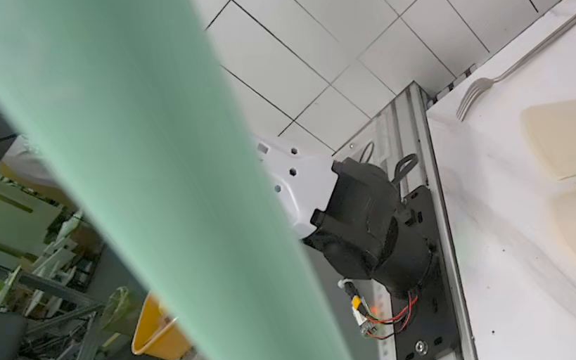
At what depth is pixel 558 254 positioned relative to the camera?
1.177 feet

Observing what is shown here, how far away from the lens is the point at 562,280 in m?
0.345

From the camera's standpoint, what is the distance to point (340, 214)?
39.9cm

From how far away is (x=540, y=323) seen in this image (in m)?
0.344

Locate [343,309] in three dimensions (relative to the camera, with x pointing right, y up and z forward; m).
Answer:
(0.070, -0.145, 0.563)

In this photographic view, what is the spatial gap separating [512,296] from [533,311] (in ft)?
0.083

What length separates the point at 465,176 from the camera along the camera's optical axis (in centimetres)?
50.2

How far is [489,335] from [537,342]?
4.6cm

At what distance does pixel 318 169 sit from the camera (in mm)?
394

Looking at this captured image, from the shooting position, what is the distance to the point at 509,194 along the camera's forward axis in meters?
0.436

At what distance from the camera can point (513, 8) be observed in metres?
0.601

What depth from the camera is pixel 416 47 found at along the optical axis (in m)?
0.654

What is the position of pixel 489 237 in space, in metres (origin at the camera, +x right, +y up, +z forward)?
(0.198, -0.053, 0.432)

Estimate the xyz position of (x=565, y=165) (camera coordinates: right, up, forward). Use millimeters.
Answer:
(231, 12, 352)

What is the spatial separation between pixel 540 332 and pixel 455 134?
27.1cm
